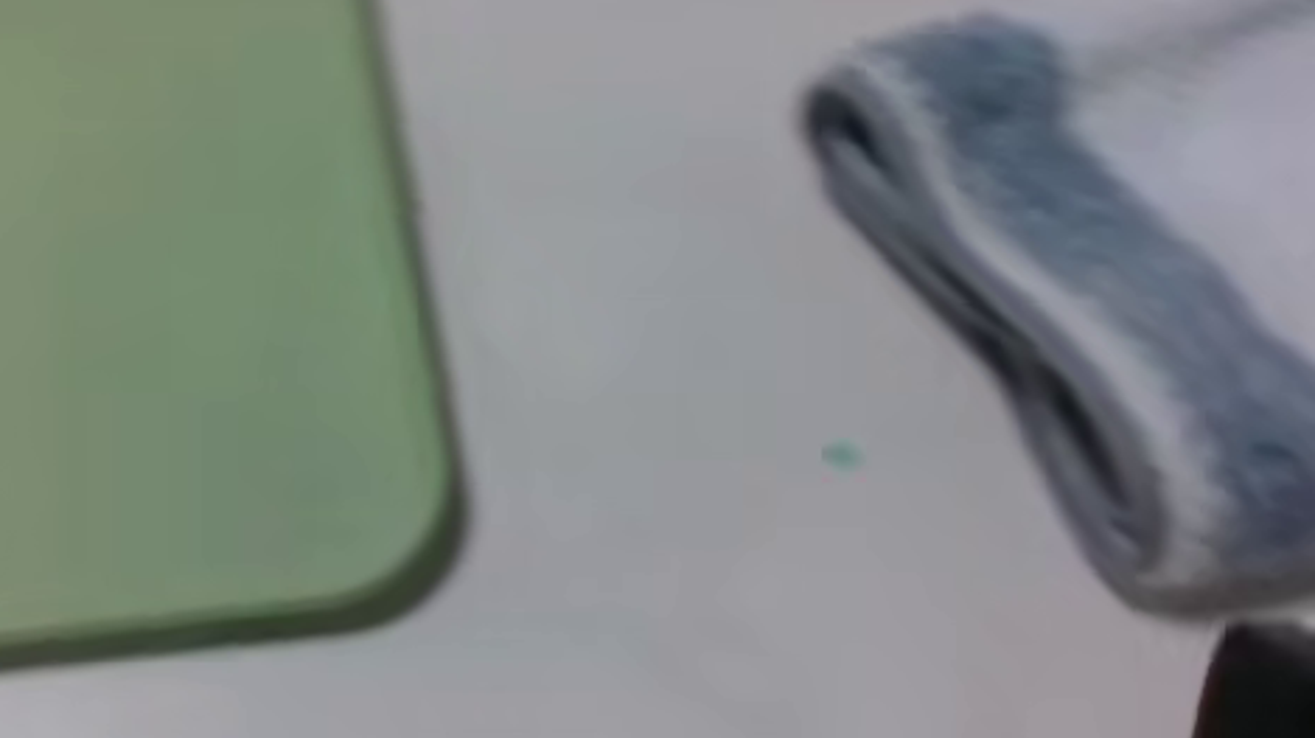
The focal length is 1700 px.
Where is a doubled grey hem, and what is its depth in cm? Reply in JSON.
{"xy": [1086, 444], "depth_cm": 40.4}
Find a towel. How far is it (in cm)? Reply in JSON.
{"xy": [1080, 166], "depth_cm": 43.0}
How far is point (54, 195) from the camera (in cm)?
45.3
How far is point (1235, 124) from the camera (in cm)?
43.9
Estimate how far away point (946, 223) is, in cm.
41.2
